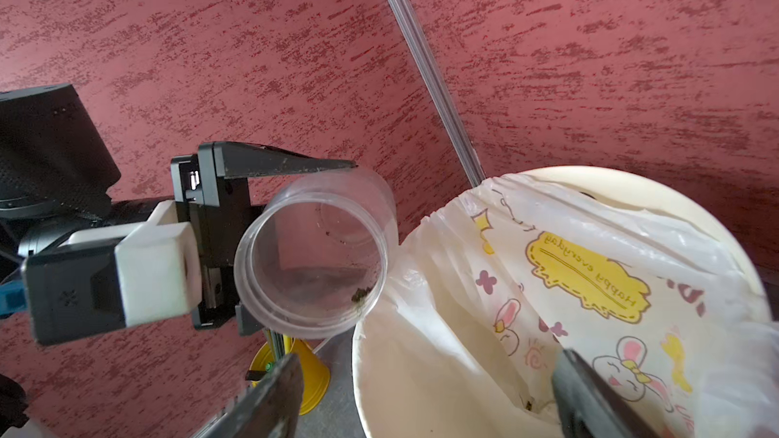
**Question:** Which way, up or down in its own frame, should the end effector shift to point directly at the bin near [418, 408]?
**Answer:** Down

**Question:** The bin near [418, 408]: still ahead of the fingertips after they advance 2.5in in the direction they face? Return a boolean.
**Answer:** True

